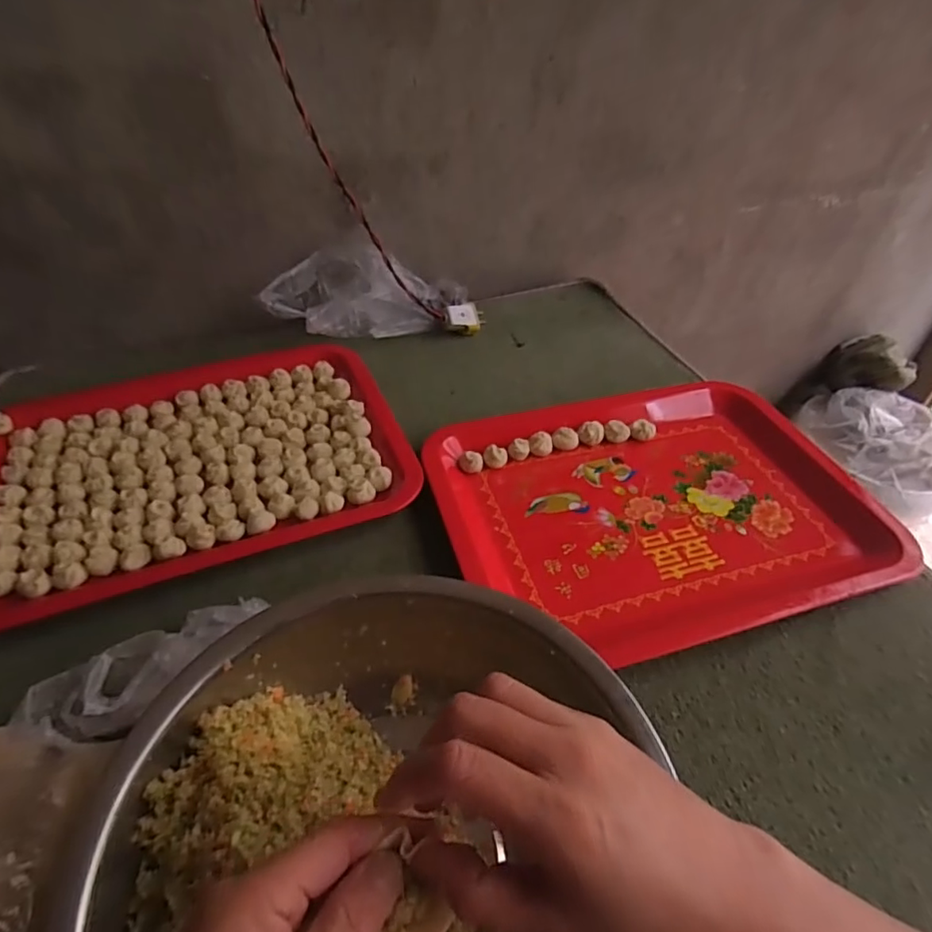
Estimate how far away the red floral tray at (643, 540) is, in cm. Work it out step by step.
Opposite edges: (459, 572), (838, 464)
Real size ≈ 35.5 cm
Size in pixels = √((838 - 459)² + (572 - 464)²) = 394 px
Focal length ≈ 560 px
Depth = focal length · real size / size in pixels = 560 · 35.5 / 394 = 50.5 cm
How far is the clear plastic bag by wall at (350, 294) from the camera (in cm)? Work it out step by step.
Opposite edges: (259, 300), (467, 292)
Real size ≈ 25.3 cm
Size in pixels = √((467 - 259)² + (300 - 292)²) = 208 px
Depth = focal length · real size / size in pixels = 560 · 25.3 / 208 = 68.1 cm
